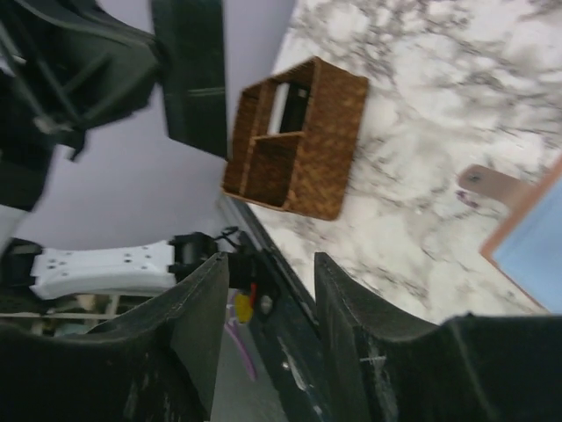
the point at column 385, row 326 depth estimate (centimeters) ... 6.9
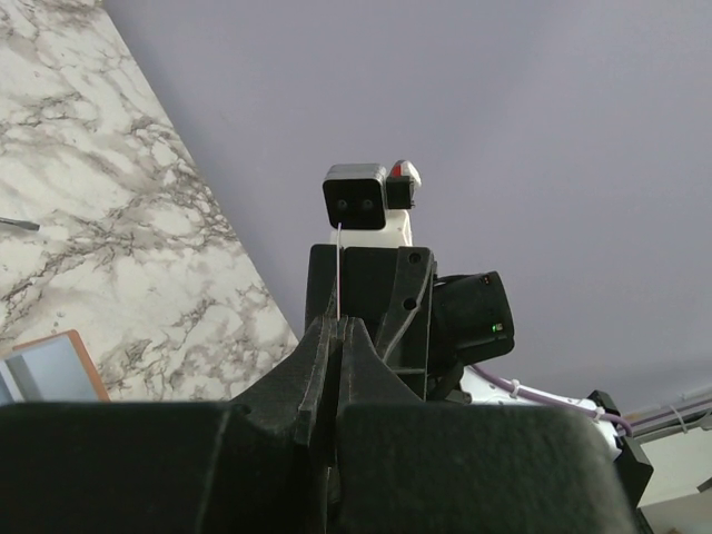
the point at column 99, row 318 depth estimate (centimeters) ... 43.4
